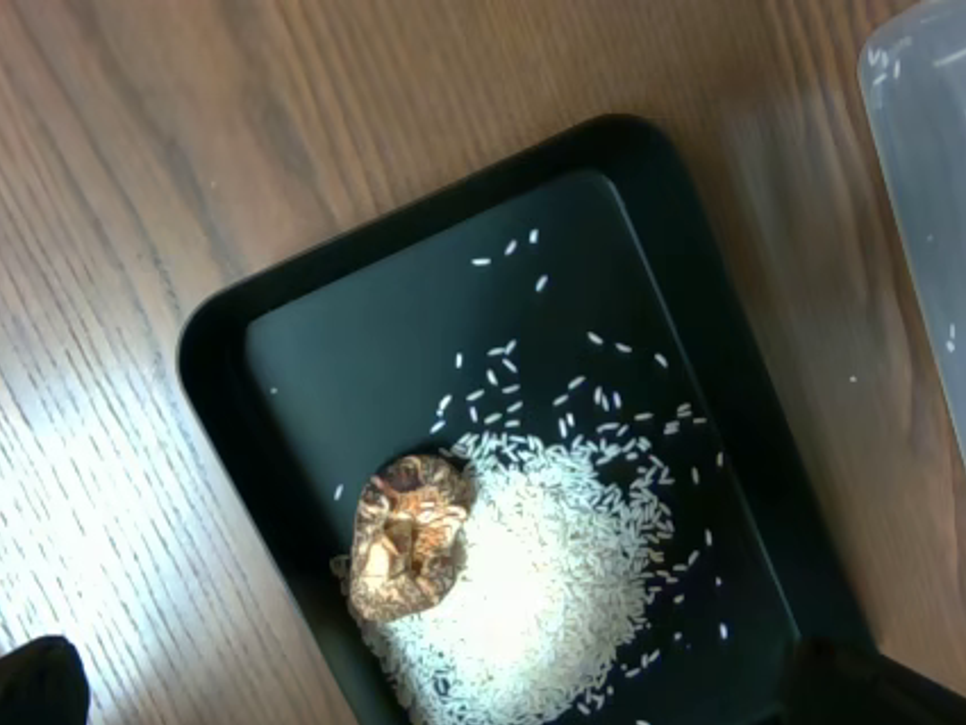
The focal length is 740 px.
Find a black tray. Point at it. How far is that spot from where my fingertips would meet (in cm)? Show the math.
Where the fingertips would meet: at (426, 672), depth ~ 9.5 cm
Black tray: at (321, 344), depth ~ 28.4 cm
Ahead = object depth - fingertip depth = 28.4 - 9.5 = 18.9 cm
Right of the fingertips ~ -4.2 cm
Down from the fingertips ~ -5.9 cm
Distance = sqrt(ahead**2 + right**2 + down**2) = sqrt(18.9**2 + (-4.2)**2 + (-5.9)**2) = 20.2 cm
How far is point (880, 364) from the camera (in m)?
0.314
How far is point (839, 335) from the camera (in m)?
0.310
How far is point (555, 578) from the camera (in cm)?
30.4
